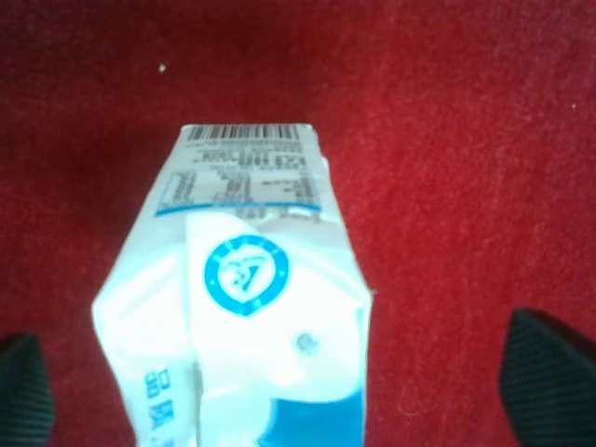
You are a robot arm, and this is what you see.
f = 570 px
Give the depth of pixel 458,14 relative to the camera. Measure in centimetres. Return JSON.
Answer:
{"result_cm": 17.5}
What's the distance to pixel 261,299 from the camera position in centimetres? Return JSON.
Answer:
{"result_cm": 9.0}
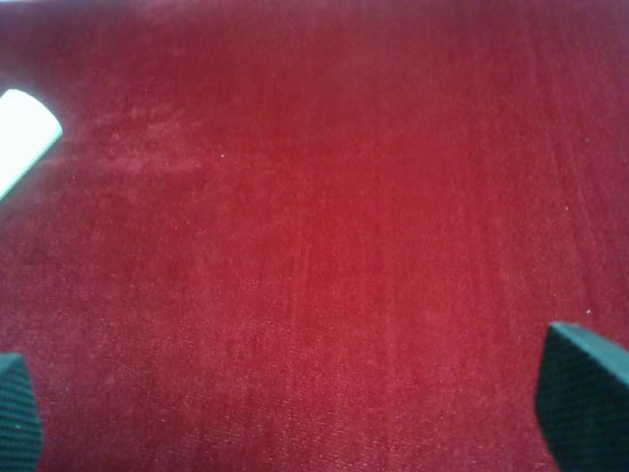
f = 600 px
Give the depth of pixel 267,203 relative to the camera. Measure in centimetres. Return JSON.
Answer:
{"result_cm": 45.1}
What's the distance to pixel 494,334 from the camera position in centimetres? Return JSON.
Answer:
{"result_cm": 38.5}
